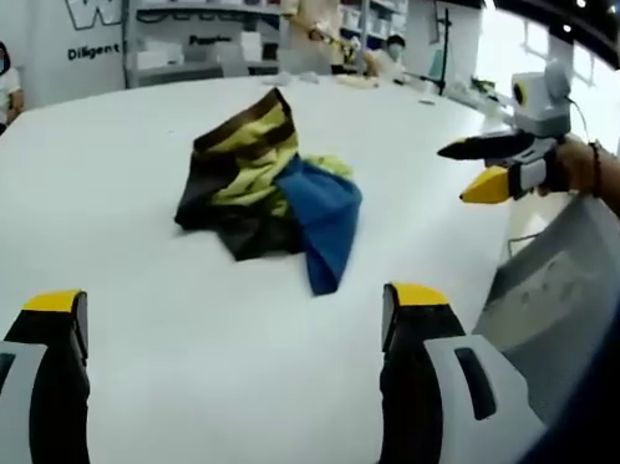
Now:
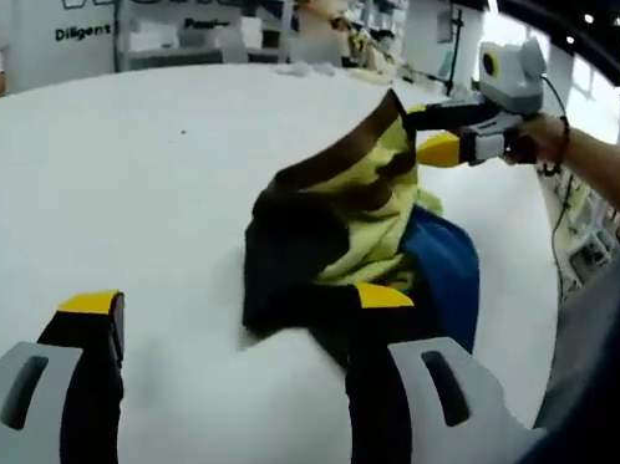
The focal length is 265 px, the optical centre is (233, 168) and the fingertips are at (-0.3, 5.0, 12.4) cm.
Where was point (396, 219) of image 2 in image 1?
[272, 166]
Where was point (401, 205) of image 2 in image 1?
[278, 158]
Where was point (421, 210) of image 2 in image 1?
[309, 166]
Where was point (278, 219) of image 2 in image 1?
[200, 169]
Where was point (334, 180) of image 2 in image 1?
[225, 142]
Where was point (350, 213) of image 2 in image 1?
[244, 163]
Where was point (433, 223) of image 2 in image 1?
[317, 175]
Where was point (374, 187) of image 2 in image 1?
[253, 146]
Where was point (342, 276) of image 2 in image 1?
[231, 198]
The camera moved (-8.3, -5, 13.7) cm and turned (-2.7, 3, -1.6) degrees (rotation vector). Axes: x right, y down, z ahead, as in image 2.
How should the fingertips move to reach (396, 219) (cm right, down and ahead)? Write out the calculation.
Match in image 1: (272, 166)
Lens distortion: too large to triangulate
Depth ≈ 15.5 cm
Right of the camera ≈ 11.2 cm
Down from the camera ≈ 3.5 cm
From the fingertips = (right, down, depth) − fingertips = (11.2, 3.5, 15.5) − (-0.3, 5.0, 12.4) = (11.5, -1.5, 3.1) cm
Between the fingers? no
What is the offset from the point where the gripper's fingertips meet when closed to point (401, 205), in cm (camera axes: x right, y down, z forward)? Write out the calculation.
Match in image 1: (278, 158)
Lens distortion: too large to triangulate
Depth ≈ 16.0 cm
Right of the camera ≈ 12.0 cm
Down from the camera ≈ 2.7 cm
From the fingertips = (right, down, depth) − fingertips = (12.0, 2.7, 16.0) − (-0.3, 5.0, 12.4) = (12.3, -2.3, 3.6) cm
Between the fingers? no
